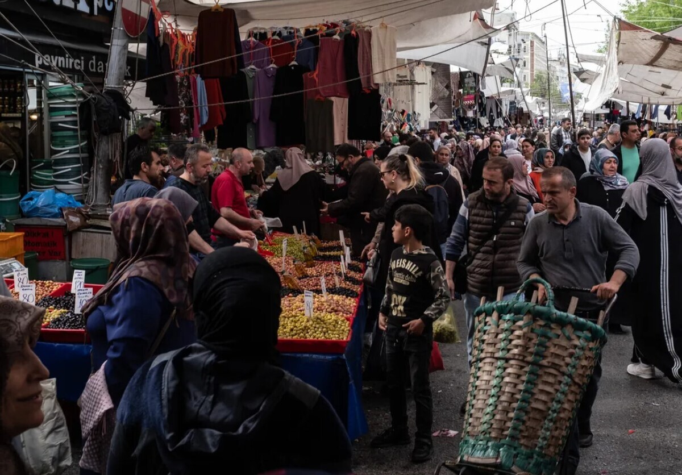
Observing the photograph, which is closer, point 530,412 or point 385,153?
point 530,412

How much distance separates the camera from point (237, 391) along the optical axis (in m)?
2.20

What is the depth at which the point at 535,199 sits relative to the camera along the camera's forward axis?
35.0ft

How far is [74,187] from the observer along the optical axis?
31.4 ft

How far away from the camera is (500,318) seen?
3.79m

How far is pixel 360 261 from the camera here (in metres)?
8.95

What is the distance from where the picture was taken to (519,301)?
374 centimetres

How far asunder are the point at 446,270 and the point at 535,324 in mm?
2622

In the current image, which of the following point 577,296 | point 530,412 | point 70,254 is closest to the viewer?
point 530,412

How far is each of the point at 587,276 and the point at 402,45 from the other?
31.5ft

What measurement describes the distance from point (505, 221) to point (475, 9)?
577 cm

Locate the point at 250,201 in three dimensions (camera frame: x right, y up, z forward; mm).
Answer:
(-1297, 511, 11453)

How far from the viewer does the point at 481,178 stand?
1415 centimetres

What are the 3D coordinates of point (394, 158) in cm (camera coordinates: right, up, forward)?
(46, 68, 682)

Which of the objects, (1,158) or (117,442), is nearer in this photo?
(117,442)

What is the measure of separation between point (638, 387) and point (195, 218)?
4.21 m

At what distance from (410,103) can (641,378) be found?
594 inches

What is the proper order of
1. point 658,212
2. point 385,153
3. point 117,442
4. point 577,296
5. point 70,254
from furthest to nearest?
point 385,153, point 70,254, point 658,212, point 577,296, point 117,442

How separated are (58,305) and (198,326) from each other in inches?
168

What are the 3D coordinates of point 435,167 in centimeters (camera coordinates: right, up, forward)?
(107, 80, 903)

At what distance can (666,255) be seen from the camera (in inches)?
282

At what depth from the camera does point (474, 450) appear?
12.0ft

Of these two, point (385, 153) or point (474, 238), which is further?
point (385, 153)
